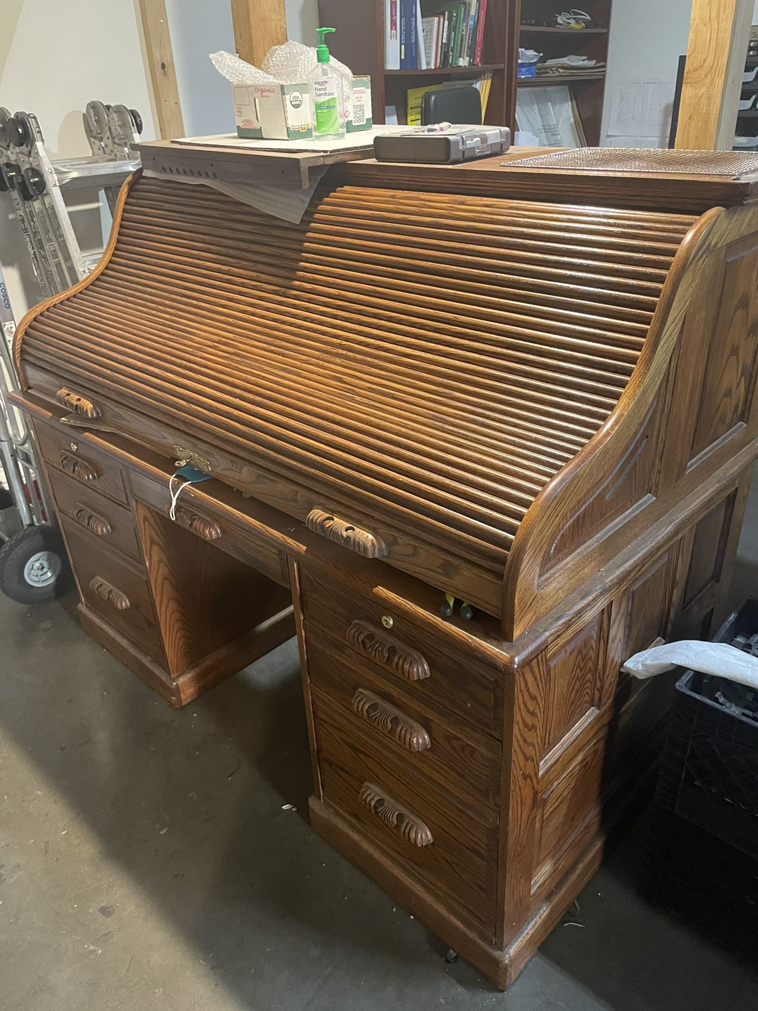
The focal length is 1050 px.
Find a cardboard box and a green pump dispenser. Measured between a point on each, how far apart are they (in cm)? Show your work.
Cardboard box: at (273, 111), depth ≈ 190.9 cm
Green pump dispenser: at (327, 93), depth ≈ 187.5 cm
Difference across the image ≈ 10.1 cm
Depth difference = 190.9 - 187.5 = 3.4 cm
Distance = √(difference across the image² + depth difference²) = √(10.1² + 3.4²) = 10.7 cm
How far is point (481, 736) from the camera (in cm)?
151.1
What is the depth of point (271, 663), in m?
2.439
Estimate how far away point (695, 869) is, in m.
1.741
